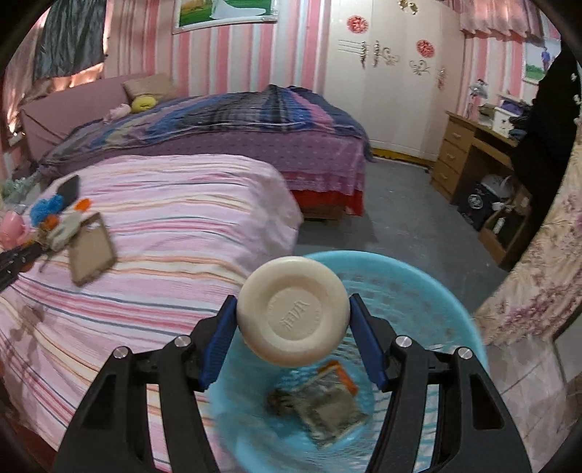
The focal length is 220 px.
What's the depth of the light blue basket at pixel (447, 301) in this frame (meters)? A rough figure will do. 0.19 meters
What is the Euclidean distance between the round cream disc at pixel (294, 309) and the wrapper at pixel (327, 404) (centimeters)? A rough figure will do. 27 centimeters
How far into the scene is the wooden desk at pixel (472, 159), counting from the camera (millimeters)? 1228 millimeters
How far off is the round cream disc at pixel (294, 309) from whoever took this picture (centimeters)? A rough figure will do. 11 centimeters
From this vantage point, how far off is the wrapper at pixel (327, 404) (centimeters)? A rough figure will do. 27 centimeters
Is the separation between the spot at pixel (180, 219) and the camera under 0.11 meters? nope
